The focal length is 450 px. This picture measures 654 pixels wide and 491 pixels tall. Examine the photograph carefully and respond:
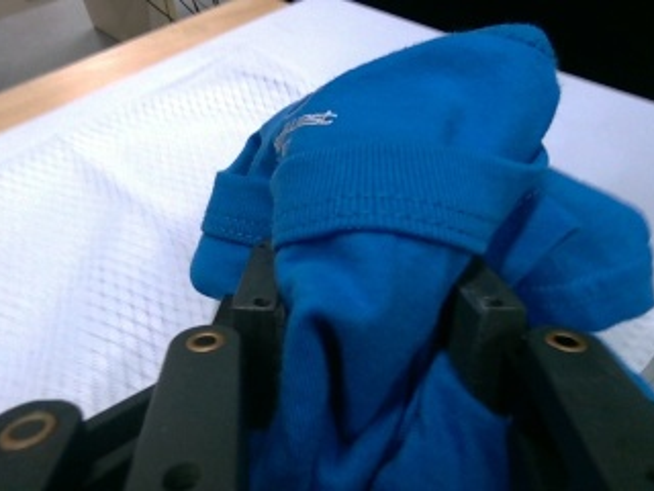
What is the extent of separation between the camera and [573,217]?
0.097m

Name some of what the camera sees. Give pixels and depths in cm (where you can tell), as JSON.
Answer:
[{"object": "crumpled blue garment", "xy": [397, 205], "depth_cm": 8.0}, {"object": "white mesh laundry bag", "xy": [31, 256]}]

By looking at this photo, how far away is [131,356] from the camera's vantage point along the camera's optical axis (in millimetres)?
174

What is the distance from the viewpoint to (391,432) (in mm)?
81

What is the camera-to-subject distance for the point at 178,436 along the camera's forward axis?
0.051 m

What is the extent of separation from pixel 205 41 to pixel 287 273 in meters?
0.330

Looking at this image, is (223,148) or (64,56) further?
(64,56)

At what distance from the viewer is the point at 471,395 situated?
80 mm

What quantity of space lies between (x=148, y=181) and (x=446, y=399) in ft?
0.696

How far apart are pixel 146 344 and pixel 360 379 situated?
129mm

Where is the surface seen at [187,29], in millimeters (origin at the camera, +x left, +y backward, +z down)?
(130, -404, -199)

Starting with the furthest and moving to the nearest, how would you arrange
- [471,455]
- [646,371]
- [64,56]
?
1. [64,56]
2. [646,371]
3. [471,455]

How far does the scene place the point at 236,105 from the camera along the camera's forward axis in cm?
29.2

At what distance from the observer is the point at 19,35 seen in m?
1.604

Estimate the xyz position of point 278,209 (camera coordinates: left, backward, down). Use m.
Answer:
(0.010, -0.089, -0.007)

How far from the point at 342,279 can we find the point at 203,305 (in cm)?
12.6

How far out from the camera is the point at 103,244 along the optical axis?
213 millimetres

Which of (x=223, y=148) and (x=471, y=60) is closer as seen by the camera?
(x=471, y=60)
